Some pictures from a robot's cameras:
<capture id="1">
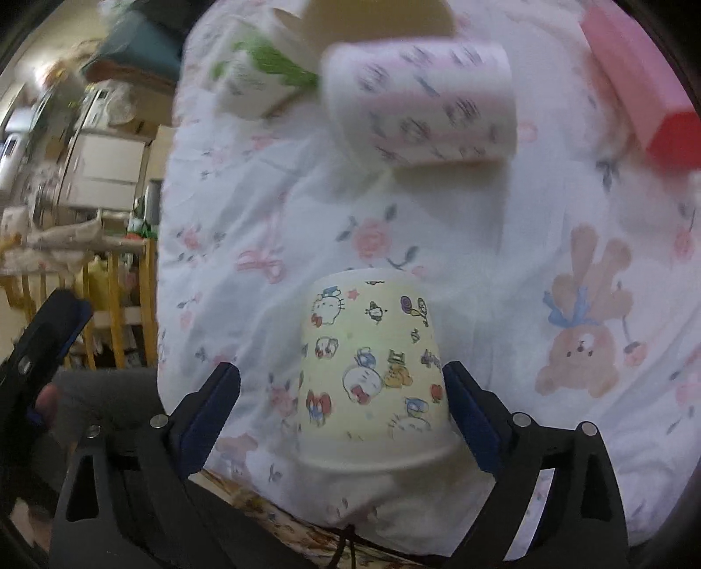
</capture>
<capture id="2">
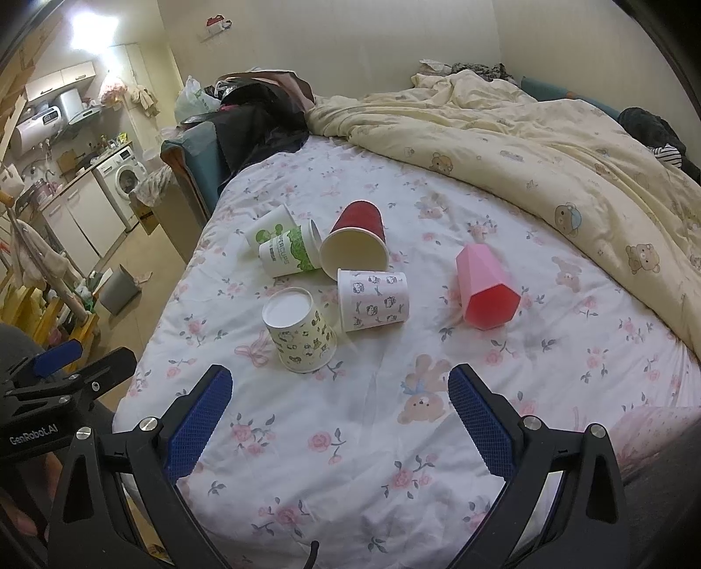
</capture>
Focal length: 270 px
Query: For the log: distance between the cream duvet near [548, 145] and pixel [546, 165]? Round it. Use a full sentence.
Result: distance from the cream duvet near [548, 145] to pixel [546, 165] is roughly 19 cm
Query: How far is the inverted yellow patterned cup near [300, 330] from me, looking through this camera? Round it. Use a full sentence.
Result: The distance from the camera to the inverted yellow patterned cup near [300, 330] comes out to 25 cm.
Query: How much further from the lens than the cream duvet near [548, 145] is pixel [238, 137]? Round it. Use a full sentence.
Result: The front-to-back separation from the cream duvet near [548, 145] back to pixel [238, 137] is 27 cm.
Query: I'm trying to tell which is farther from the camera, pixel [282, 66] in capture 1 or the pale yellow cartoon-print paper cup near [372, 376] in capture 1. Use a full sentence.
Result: Between pixel [282, 66] in capture 1 and the pale yellow cartoon-print paper cup near [372, 376] in capture 1, the greater distance from the camera belongs to pixel [282, 66] in capture 1.
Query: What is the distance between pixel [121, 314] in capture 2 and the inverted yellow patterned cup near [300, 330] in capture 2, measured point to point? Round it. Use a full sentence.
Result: Going straight from pixel [121, 314] in capture 2 to the inverted yellow patterned cup near [300, 330] in capture 2 covers 159 cm.
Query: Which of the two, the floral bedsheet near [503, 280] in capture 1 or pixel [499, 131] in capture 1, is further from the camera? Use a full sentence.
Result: For the floral bedsheet near [503, 280] in capture 1 versus pixel [499, 131] in capture 1, the deeper object is the floral bedsheet near [503, 280] in capture 1.
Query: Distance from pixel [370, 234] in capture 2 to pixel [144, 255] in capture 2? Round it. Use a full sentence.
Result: The segment joining pixel [144, 255] in capture 2 and pixel [370, 234] in capture 2 has a length of 198 cm.
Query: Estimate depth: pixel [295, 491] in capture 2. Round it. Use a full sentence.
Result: The camera is separated from pixel [295, 491] in capture 2 by 18 cm.
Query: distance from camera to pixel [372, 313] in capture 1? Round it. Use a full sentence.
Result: The photo places pixel [372, 313] in capture 1 at a depth of 10 cm.
